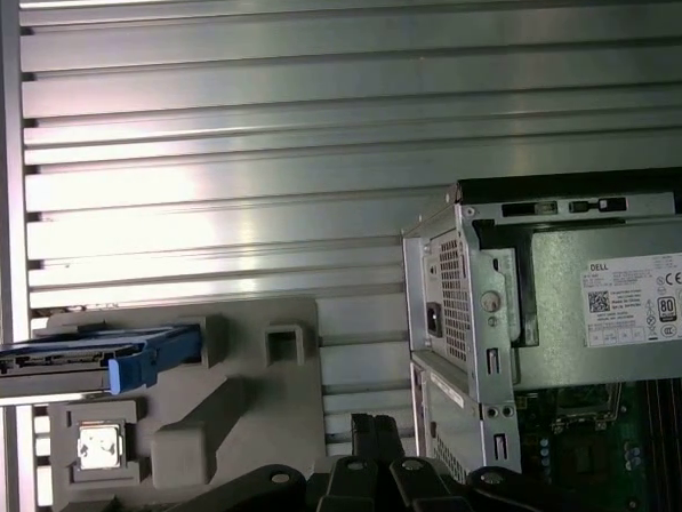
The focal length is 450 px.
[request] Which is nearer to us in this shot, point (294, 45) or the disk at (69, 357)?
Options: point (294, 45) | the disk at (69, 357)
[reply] the disk at (69, 357)
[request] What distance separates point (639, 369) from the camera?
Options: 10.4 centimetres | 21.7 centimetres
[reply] 21.7 centimetres
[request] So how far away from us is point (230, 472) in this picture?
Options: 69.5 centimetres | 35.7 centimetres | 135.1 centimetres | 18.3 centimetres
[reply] 35.7 centimetres
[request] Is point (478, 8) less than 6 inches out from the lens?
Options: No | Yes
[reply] No
